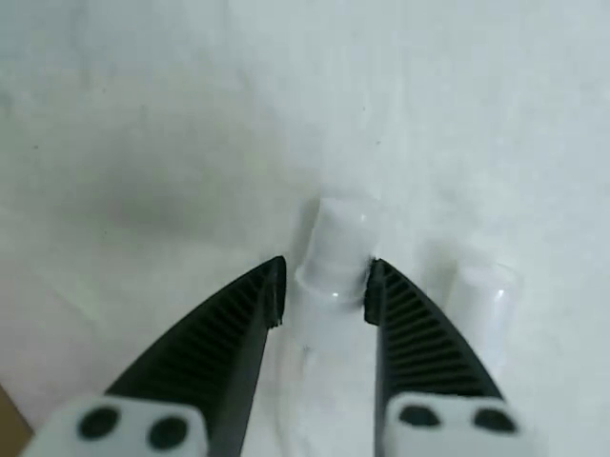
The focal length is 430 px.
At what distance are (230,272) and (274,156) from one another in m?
0.041

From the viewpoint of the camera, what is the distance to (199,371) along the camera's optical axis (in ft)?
0.300

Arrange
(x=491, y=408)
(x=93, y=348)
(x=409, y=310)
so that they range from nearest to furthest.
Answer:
(x=491, y=408) → (x=409, y=310) → (x=93, y=348)

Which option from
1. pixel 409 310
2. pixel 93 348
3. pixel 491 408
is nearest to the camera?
pixel 491 408

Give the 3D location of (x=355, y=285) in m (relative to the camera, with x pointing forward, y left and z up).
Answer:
(0.133, -0.014, -0.017)

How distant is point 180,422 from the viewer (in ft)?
0.248

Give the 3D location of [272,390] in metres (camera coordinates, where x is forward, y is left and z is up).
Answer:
(0.159, 0.015, -0.060)

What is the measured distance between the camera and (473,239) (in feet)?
0.421

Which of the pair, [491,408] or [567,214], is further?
[567,214]

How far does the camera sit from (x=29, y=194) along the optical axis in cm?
13.1

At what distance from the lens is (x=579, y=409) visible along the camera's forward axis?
0.507 feet

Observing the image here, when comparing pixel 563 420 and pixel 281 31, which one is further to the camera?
pixel 563 420

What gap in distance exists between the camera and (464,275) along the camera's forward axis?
13.2 cm

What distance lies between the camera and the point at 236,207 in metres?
0.131

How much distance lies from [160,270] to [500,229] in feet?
0.350

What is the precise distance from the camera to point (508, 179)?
4.75 inches

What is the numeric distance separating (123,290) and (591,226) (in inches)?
5.78

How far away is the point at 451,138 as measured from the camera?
0.117 m

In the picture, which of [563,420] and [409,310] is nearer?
[409,310]

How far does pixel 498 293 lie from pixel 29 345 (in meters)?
0.159

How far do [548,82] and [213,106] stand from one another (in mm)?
89

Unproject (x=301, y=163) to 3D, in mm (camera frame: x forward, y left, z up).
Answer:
(122, 3, 19)
